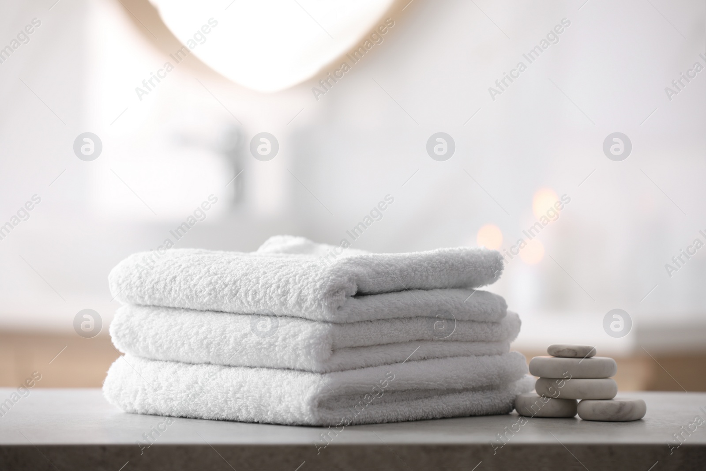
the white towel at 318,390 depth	645 millimetres
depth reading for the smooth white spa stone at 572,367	718 millimetres
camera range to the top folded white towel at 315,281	652 millimetres
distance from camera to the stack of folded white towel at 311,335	648 millimetres
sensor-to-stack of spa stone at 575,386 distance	715 millimetres
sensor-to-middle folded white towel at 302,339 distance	650 millimetres
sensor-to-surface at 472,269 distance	750 millimetres
